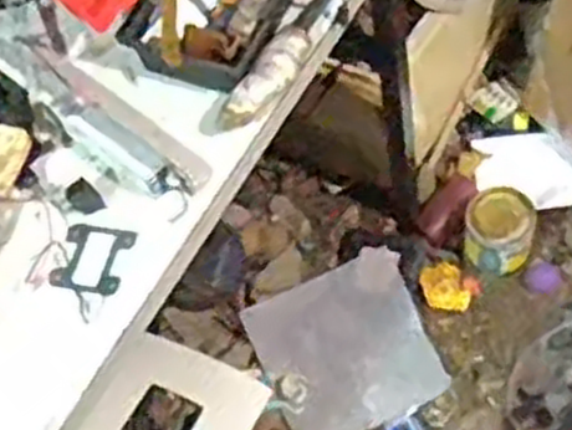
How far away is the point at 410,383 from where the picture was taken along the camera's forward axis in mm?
1470

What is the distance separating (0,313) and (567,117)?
98.8cm

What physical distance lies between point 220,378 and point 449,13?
653 mm

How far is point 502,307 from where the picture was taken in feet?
4.929

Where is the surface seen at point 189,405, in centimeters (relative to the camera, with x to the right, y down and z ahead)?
(-14.6, 29.0, 148.1)

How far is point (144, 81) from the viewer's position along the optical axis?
94.9 centimetres

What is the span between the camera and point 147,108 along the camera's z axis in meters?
0.929

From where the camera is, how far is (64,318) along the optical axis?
0.820m

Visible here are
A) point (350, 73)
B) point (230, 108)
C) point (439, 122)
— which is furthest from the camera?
point (439, 122)

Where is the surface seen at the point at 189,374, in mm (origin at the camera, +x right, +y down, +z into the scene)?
(-148, 245, 1501)

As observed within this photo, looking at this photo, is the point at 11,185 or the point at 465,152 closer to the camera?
the point at 11,185

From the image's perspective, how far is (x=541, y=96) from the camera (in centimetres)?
153.2

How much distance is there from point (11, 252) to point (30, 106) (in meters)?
0.143

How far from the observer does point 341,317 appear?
150.6 centimetres

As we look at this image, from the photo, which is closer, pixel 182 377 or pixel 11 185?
pixel 11 185

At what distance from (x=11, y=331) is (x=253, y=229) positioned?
0.811m

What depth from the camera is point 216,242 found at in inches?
62.58

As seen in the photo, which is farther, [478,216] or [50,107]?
[478,216]

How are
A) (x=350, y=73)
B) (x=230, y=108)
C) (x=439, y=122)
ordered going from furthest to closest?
(x=439, y=122)
(x=350, y=73)
(x=230, y=108)

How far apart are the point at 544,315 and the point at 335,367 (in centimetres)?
33.5

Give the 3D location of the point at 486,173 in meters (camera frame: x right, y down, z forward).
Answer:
(0.335, -0.070, 1.616)

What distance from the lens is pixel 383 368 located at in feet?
4.859

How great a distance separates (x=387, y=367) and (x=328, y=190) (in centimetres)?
31.5
